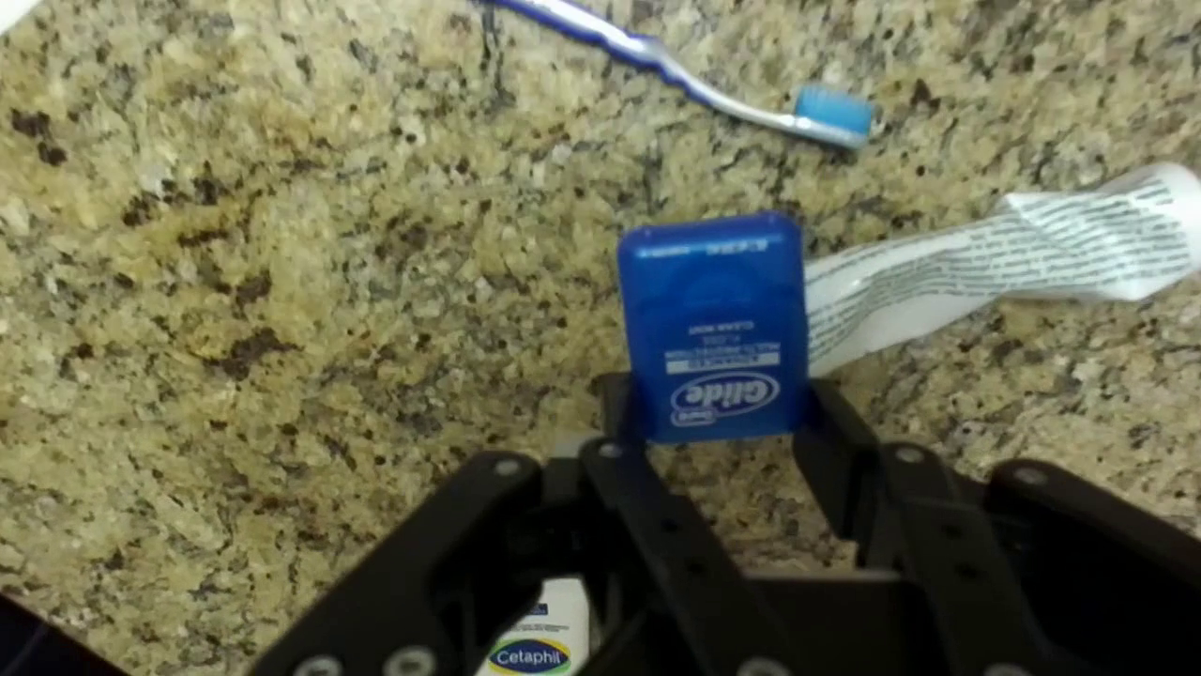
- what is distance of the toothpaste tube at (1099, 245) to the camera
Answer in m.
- 0.206 meters.
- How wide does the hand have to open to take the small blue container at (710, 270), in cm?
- 4.0 centimeters.
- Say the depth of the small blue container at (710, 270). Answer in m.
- 0.150 meters.
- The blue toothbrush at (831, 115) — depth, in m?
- 0.218 meters.
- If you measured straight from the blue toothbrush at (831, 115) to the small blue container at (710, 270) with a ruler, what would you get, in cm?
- 10.0 centimeters.
